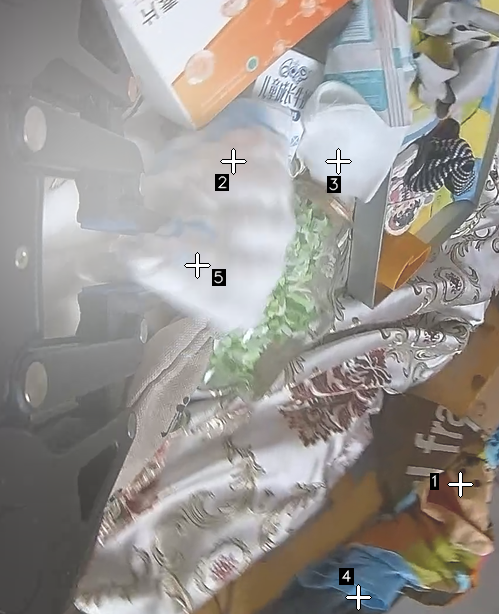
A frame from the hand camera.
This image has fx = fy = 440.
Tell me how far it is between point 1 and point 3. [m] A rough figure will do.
0.53 m

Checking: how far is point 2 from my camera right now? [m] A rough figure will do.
0.15 m

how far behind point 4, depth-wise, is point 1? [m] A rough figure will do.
0.08 m

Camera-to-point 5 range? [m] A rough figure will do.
0.14 m

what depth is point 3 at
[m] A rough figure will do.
0.25 m

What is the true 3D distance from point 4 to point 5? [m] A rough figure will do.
0.55 m

